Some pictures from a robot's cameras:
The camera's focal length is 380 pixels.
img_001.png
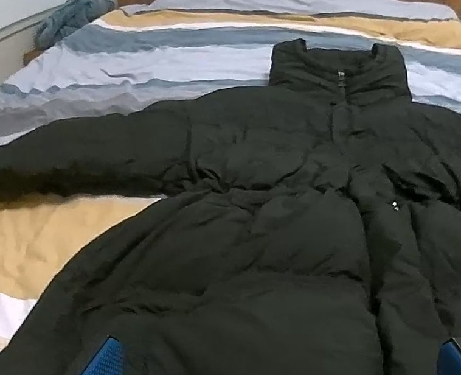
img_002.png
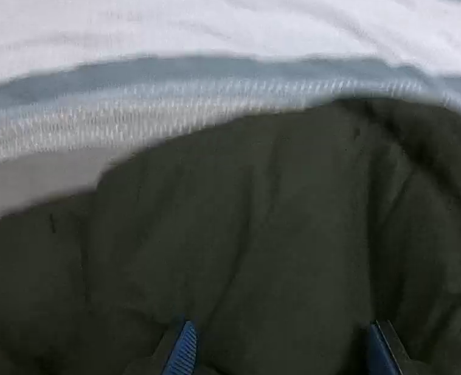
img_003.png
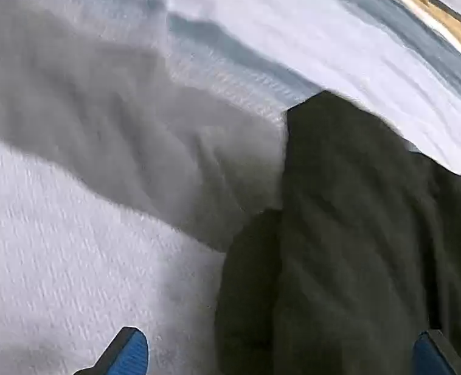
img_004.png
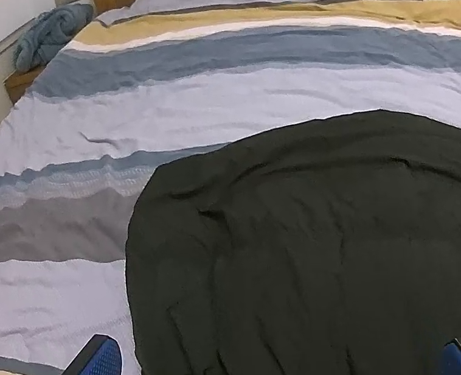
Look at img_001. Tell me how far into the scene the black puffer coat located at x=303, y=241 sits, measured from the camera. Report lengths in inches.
Around 11.8 in.

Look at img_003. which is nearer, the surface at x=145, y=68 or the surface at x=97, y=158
the surface at x=97, y=158

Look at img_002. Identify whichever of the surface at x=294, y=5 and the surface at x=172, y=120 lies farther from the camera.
It's the surface at x=294, y=5.

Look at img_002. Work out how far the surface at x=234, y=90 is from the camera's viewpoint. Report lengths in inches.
Depth: 13.0 in.

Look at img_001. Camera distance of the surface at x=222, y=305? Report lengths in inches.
Roughly 10.2 in from the viewpoint.

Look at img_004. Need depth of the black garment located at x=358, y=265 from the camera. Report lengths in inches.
The black garment located at x=358, y=265 sits about 11.6 in away.

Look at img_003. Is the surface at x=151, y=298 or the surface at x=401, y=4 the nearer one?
Should be the surface at x=151, y=298.

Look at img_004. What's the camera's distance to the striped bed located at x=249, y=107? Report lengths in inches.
Around 30.2 in.

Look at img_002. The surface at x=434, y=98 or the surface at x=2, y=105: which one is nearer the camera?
Going with the surface at x=2, y=105.

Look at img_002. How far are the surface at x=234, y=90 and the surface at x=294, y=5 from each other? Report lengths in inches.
About 7.7 in, straight-line.

